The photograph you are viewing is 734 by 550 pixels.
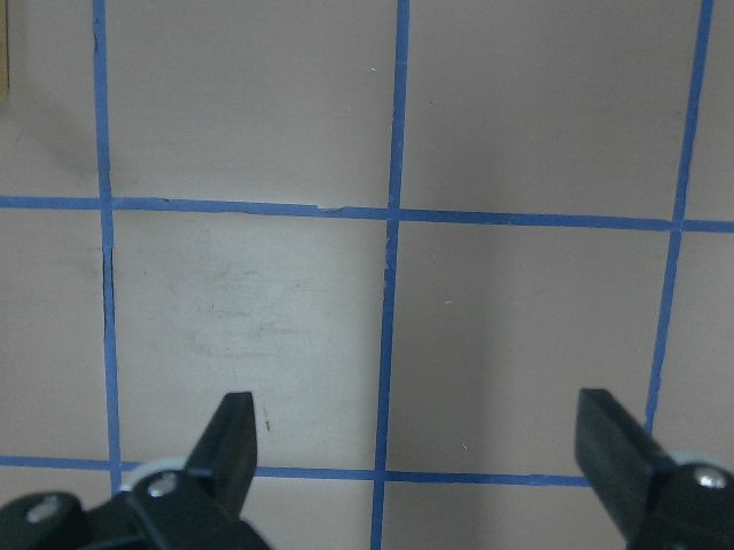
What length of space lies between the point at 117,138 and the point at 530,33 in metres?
0.341

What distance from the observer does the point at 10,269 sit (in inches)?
17.75

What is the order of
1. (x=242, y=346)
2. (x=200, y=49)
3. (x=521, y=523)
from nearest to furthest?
(x=200, y=49) → (x=242, y=346) → (x=521, y=523)

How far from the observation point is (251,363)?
0.467m

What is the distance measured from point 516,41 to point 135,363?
416 mm

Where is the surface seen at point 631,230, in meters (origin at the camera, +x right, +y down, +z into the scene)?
(0.214, -0.036, 0.451)

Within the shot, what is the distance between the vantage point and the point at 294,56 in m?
0.425

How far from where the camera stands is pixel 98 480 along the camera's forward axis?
1.587ft

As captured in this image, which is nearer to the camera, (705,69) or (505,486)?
(705,69)

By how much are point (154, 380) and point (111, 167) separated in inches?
7.26

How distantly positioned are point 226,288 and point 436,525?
28.9cm

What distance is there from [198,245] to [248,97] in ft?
0.419

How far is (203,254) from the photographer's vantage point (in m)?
0.450

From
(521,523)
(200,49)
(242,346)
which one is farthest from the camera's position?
(521,523)

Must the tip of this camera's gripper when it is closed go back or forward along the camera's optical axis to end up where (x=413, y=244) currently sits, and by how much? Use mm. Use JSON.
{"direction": "forward", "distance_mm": 291}

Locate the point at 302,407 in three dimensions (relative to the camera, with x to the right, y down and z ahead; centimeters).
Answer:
(-6.5, 11.9, 47.4)

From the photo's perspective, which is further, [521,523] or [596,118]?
[521,523]

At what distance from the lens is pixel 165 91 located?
0.429m

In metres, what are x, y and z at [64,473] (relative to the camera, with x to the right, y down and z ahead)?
(-0.281, 0.181, 0.482)

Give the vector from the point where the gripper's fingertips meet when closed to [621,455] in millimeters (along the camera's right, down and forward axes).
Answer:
(42, 1, -42)

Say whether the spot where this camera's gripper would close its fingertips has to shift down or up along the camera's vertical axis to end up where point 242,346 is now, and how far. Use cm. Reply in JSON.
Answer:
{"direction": "down", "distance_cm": 2.5}

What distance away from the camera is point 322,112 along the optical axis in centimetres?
43.2

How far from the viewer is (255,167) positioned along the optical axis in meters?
0.439

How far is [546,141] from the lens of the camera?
17.24 inches

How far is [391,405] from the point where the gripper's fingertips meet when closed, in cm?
32.5

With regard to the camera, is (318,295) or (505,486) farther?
(505,486)

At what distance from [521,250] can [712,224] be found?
0.163m
